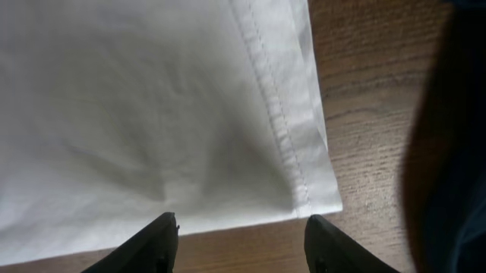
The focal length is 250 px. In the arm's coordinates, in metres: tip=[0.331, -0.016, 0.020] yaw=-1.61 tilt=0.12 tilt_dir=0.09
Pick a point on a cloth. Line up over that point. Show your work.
Cloth: pixel (162, 117)
Going straight down, the gripper lands at: (241, 186)
Gap right in the picture: about -0.037 m
Gap up in the picture: about 0.035 m
Picture right, in the arm's axes = (cos(yaw), sin(yaw)) = (cos(-1.61), sin(-1.61)) = (-0.039, -0.999)
Picture up, in the arm's axes = (-sin(yaw), cos(yaw)) = (0.999, -0.039)
Move = gap right * picture right + gap up * picture up = -0.037 * (-0.039, -0.999) + 0.035 * (0.999, -0.039) = (0.036, 0.036) m
New position = tip + move = (0.331, -0.016) + (0.036, 0.036) = (0.367, 0.020) m
Length of the move = sqrt(0.036^2 + 0.036^2) = 0.051 m
Already lined up (within 0.02 m)? 0.051 >= 0.02, so no
